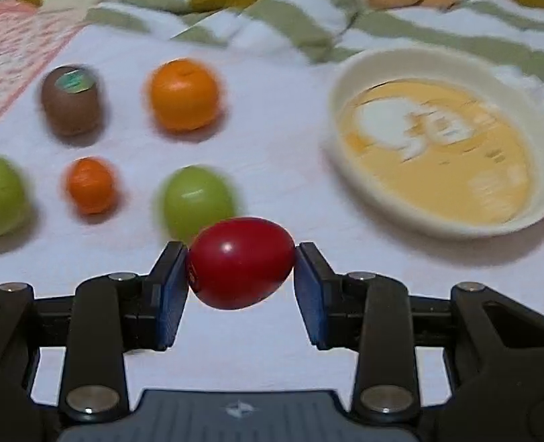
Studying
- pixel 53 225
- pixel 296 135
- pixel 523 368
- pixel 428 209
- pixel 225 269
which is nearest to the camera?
pixel 523 368

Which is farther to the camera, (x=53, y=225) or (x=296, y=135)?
(x=296, y=135)

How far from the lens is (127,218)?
0.326 meters

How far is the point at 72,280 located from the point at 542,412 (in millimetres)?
286

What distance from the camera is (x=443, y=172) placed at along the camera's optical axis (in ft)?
1.202

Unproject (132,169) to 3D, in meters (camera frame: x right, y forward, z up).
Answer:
(-0.100, 0.350, 0.036)

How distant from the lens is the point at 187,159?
14.20 inches

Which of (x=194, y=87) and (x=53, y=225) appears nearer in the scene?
(x=53, y=225)

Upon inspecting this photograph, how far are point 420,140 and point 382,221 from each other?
0.088 meters

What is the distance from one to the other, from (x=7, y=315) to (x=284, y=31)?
0.708 metres

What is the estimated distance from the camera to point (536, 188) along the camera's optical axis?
0.354 meters

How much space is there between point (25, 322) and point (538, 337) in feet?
0.302

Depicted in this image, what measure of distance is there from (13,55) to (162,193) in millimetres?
263

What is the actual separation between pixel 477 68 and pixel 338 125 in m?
0.153

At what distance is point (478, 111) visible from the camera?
410 millimetres

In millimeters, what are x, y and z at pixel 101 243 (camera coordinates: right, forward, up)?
(-109, 312, -16)

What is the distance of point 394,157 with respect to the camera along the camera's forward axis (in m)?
0.372

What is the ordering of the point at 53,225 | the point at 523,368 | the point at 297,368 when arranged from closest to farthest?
1. the point at 523,368
2. the point at 297,368
3. the point at 53,225

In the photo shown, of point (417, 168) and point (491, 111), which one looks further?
point (491, 111)

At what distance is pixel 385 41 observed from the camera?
0.815 meters

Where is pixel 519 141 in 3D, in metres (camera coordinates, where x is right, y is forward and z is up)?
(0.213, 0.390, 0.060)

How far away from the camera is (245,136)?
0.379 metres

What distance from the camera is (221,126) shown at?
384 mm
